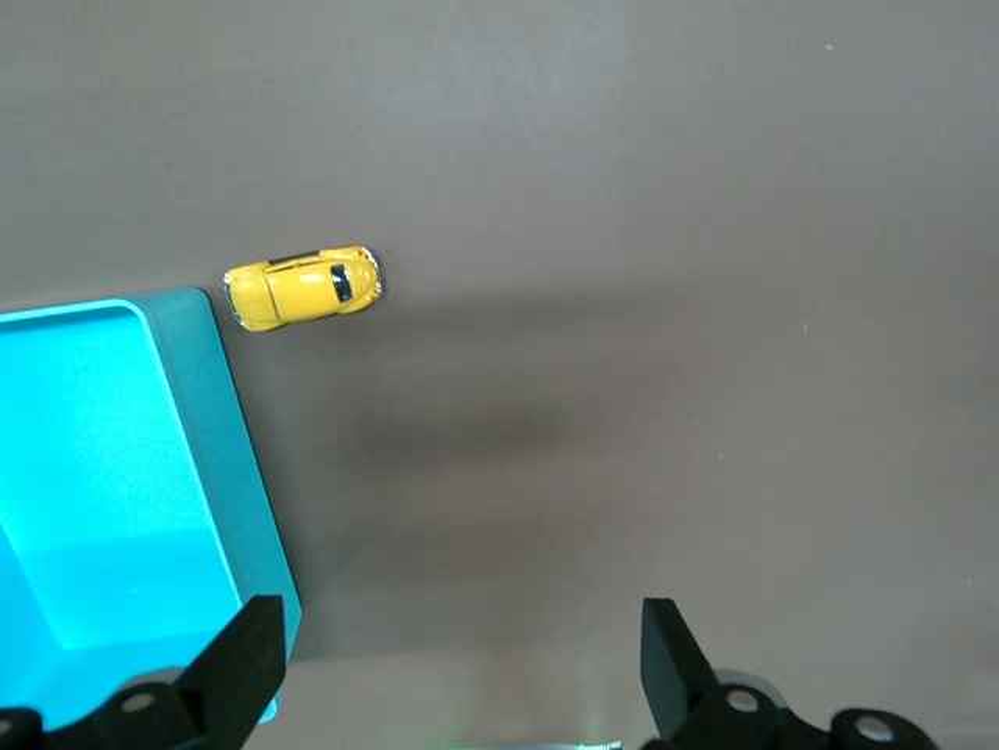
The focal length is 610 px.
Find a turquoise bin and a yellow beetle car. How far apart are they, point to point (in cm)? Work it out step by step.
Turquoise bin: pixel (141, 539), depth ~ 50.6 cm
Yellow beetle car: pixel (278, 292), depth ~ 41.4 cm
Difference across the image ~ 24.6 cm
Depth difference = 50.6 - 41.4 = 9.2 cm
Straight-line distance = sqrt(difference across the image**2 + depth difference**2) = sqrt(24.6**2 + 9.2**2) = 26.3 cm
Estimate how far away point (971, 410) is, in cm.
49.5
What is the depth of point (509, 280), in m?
0.449
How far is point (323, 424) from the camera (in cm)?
48.1
